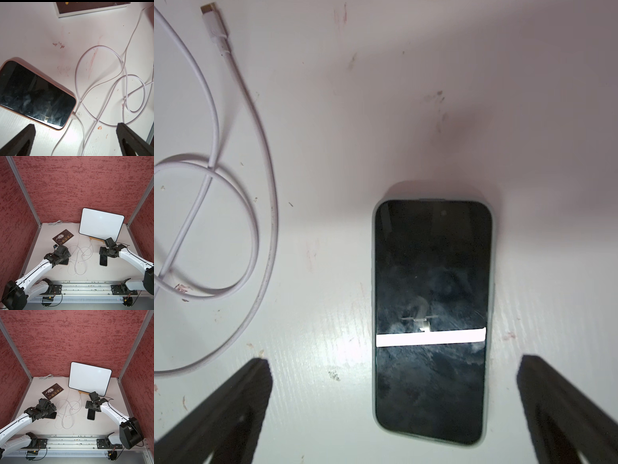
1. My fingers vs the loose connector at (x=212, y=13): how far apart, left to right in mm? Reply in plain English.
Estimate: 126 mm left.
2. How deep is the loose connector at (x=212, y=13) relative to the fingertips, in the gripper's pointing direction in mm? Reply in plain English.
About 162 mm.
